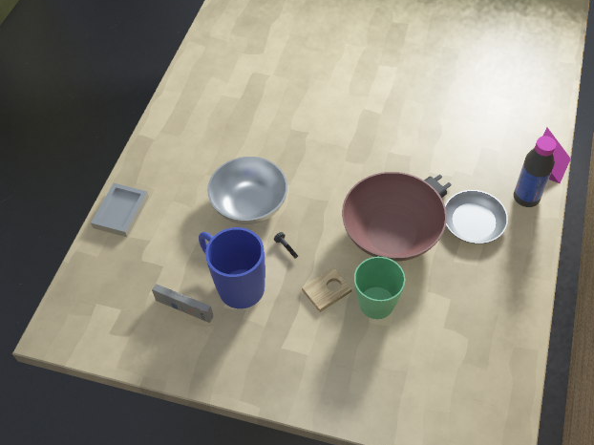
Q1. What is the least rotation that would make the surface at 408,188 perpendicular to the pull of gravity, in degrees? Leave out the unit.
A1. 59

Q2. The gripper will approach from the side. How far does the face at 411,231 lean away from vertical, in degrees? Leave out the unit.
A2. 88

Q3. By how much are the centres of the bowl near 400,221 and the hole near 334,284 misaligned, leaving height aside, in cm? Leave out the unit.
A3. 14

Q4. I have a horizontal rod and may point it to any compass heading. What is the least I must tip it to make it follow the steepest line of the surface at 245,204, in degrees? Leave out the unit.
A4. 0

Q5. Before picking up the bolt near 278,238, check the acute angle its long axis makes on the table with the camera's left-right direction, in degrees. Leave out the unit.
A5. 54

